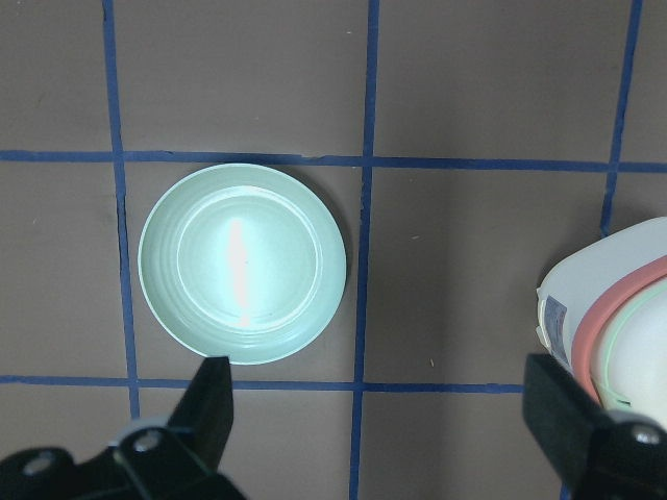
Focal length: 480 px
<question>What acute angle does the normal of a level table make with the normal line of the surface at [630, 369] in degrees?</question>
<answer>30 deg</answer>
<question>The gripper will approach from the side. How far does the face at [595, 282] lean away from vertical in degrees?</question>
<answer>9 deg</answer>
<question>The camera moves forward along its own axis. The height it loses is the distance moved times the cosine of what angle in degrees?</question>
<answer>8 deg</answer>
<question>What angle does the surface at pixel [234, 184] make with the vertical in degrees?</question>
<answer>83 deg</answer>
